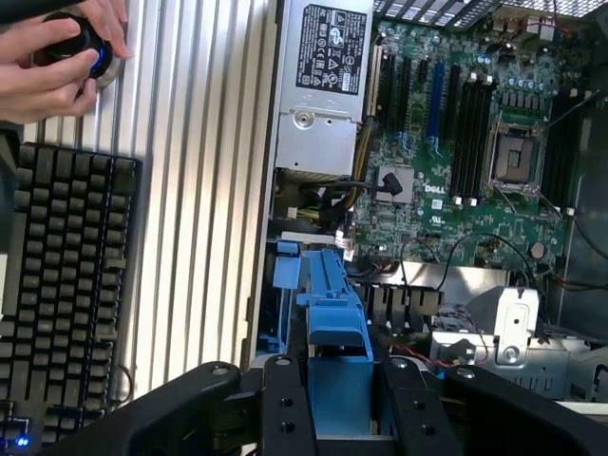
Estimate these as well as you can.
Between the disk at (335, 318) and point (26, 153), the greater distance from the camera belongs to point (26, 153).
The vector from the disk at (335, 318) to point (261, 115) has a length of 38.1cm.
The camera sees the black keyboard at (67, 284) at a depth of 41.5cm.
